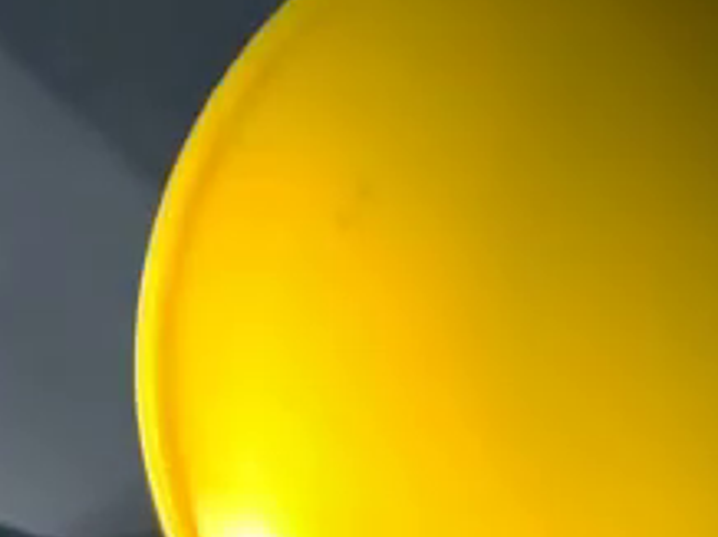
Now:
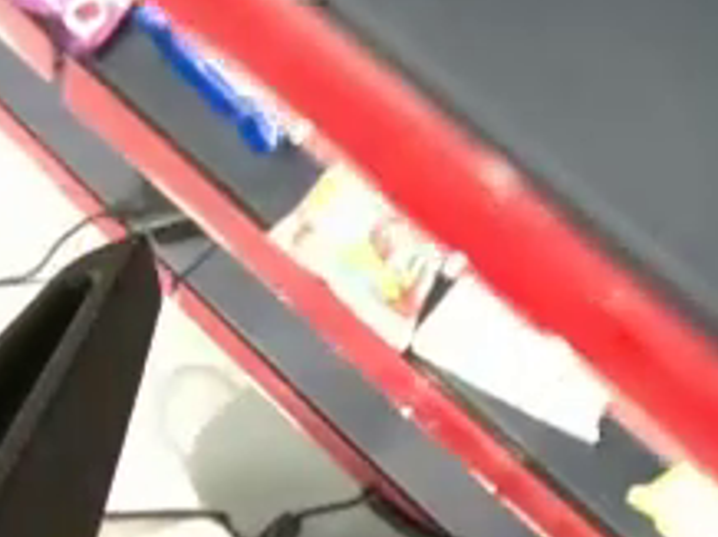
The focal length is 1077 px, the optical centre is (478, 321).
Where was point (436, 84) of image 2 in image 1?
out of view
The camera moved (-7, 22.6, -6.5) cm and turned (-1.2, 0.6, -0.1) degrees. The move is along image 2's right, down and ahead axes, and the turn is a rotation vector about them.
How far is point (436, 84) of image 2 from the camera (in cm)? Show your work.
Same point in image 1: out of view, so can't triangulate
Estimated depth: about 32.1 cm
